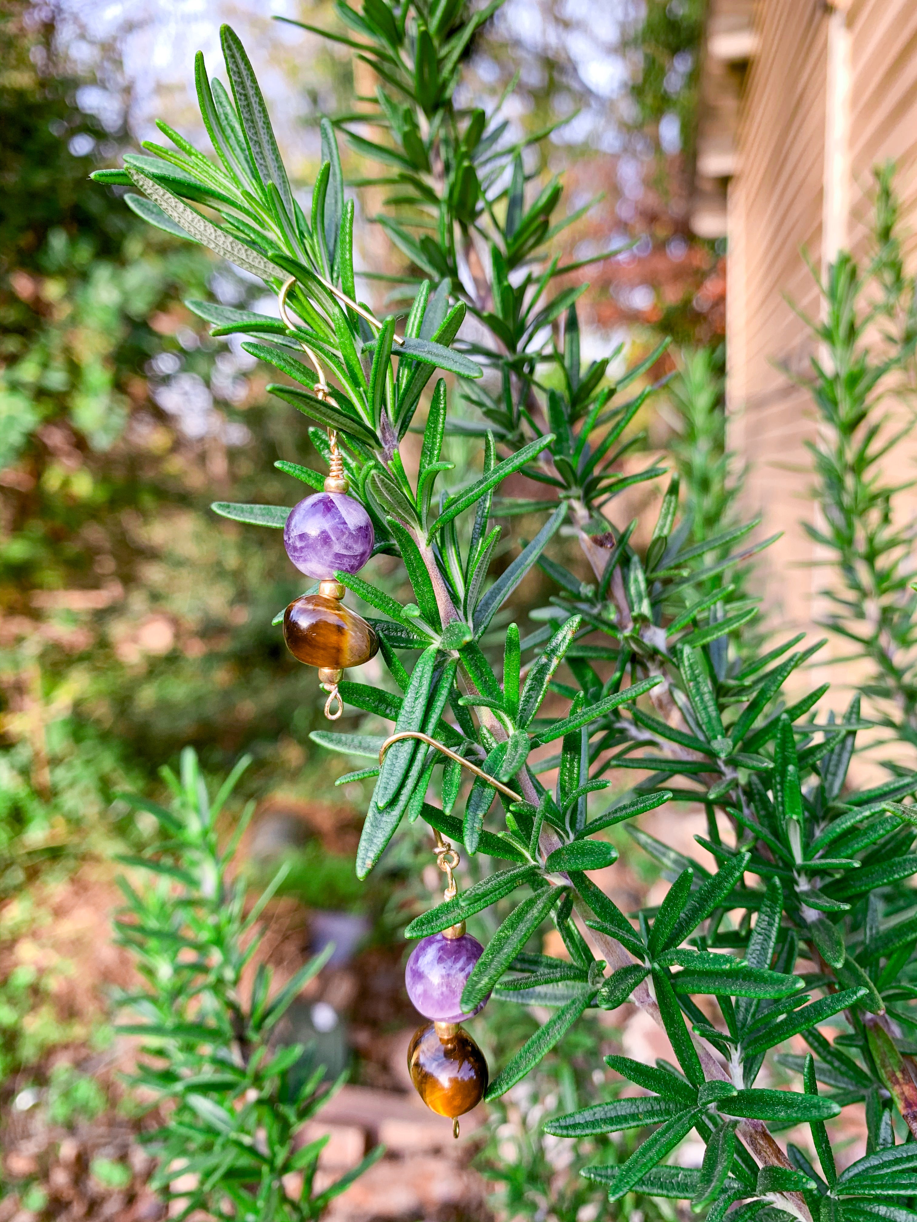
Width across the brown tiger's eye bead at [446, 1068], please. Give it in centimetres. Around 0.9 centimeters.
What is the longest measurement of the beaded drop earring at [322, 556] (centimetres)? Around 4.9 centimeters.
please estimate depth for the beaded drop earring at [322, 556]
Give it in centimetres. Around 9.1 centimeters.
